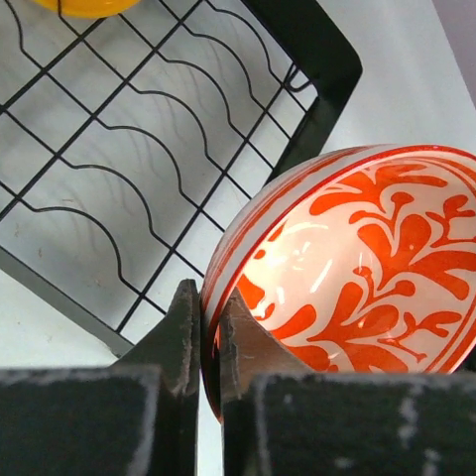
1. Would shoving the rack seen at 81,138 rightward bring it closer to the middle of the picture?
Yes.
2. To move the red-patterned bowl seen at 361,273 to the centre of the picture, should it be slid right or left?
Left.
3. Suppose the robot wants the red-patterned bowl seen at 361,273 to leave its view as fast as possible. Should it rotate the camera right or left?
Left.
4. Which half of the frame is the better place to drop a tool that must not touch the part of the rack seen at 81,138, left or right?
Right.
